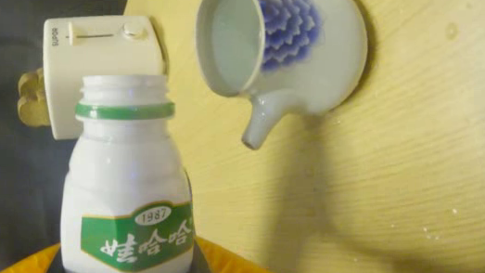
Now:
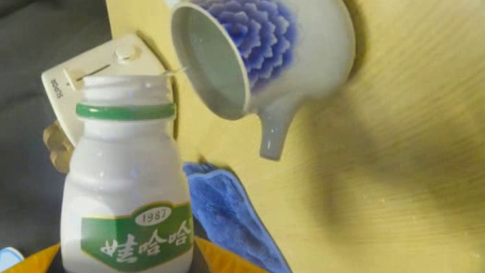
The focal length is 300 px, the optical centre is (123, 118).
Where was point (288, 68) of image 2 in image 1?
[300, 62]
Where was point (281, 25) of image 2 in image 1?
[307, 23]
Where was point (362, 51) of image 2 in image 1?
[363, 84]
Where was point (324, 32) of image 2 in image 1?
[340, 49]
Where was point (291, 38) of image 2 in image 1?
[312, 37]
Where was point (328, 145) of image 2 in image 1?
[295, 166]
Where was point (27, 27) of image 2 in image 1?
out of view
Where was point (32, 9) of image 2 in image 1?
out of view
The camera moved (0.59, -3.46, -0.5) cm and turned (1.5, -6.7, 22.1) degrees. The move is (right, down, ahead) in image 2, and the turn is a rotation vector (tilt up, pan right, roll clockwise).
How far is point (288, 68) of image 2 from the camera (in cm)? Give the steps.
Same point in image 1: (300, 62)
Lens distortion: too large to triangulate
Depth by eye ≈ 12.3 cm
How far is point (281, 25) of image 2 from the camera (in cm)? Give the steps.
Same point in image 1: (307, 23)
Lens distortion: too large to triangulate
Depth by eye ≈ 11.7 cm
